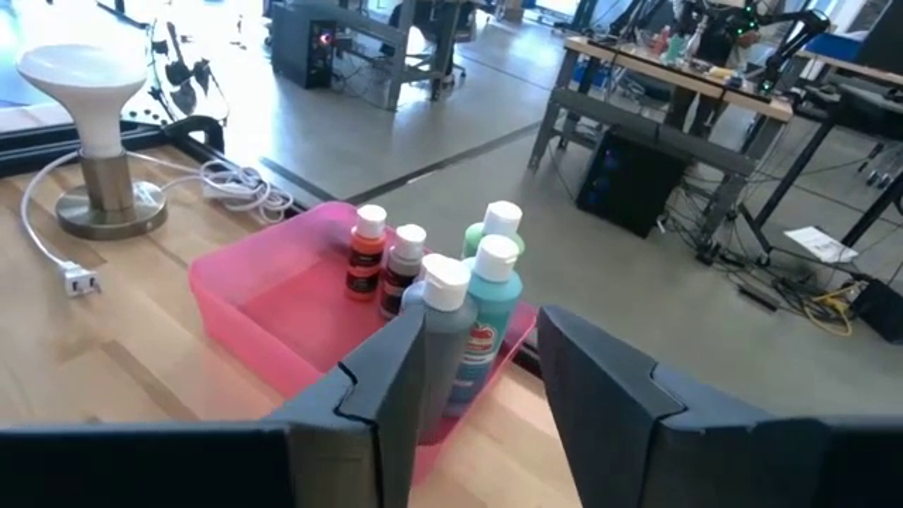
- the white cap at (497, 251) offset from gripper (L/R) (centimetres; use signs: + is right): 2.2
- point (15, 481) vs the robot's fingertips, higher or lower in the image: lower
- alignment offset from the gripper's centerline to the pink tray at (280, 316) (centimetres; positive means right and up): [-17.2, -15.8]
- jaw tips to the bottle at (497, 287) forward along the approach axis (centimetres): 19.3
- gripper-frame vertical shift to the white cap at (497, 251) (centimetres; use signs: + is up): -5.5
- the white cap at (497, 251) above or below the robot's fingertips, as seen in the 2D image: above
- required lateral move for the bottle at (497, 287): right
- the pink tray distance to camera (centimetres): 43.7
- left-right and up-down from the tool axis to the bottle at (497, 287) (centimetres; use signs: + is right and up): [2.2, -8.0]
